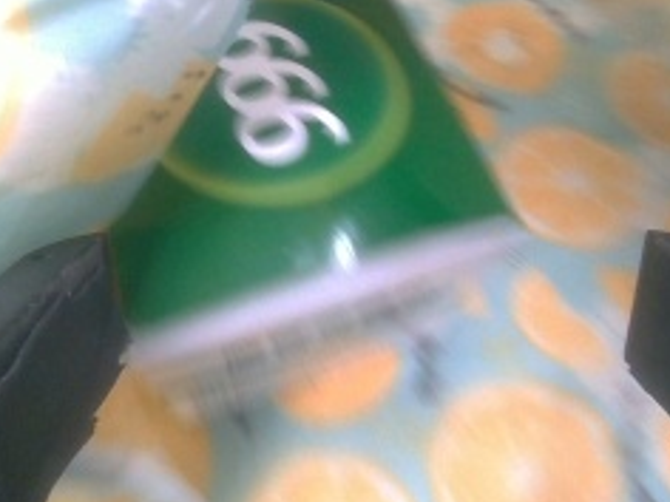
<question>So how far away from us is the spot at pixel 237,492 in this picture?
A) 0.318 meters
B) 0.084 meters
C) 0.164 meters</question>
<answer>C</answer>
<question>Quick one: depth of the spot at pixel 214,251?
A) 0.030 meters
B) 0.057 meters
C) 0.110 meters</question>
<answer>C</answer>
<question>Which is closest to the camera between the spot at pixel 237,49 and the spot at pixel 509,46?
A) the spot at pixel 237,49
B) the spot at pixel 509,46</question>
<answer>A</answer>
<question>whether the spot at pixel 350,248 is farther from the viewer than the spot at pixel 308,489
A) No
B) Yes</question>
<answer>A</answer>
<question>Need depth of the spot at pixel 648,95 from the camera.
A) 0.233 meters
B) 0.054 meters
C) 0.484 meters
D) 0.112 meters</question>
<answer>A</answer>
